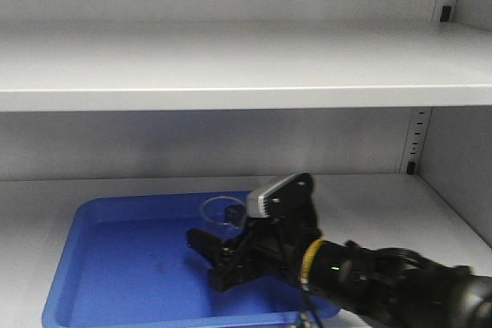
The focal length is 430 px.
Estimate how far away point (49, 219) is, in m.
0.676
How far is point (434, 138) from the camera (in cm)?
74.8
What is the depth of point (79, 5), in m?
0.673
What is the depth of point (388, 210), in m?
0.703
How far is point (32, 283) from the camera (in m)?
0.548
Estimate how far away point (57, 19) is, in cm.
67.9
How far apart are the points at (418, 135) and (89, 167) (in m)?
0.607
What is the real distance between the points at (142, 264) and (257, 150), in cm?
32.4
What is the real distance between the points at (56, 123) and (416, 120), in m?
0.641
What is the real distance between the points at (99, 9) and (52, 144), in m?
0.254
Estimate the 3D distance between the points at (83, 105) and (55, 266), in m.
0.304
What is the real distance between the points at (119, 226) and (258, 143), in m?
0.296
